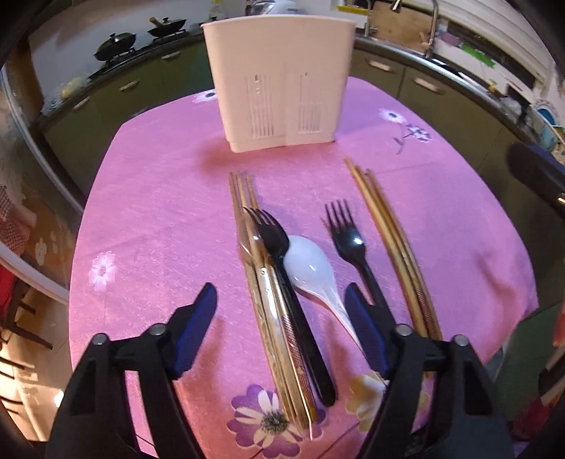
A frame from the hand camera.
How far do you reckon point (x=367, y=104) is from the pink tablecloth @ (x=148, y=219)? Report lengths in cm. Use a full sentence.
As the crow flies, point (x=367, y=104) to the pink tablecloth @ (x=148, y=219) is 39.3 centimetres.
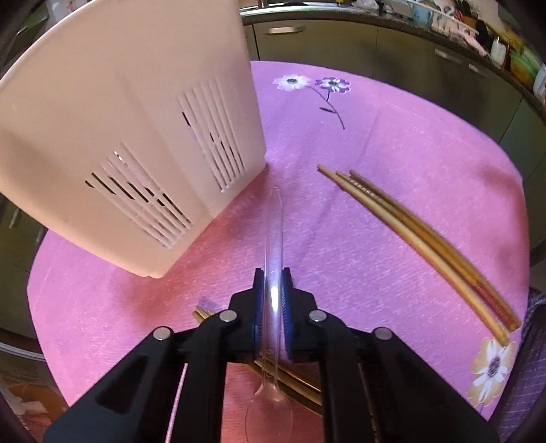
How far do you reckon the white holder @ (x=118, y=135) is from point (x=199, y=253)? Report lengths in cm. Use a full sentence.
As the crow flies, the white holder @ (x=118, y=135) to point (x=199, y=253) is 10.0 centimetres.
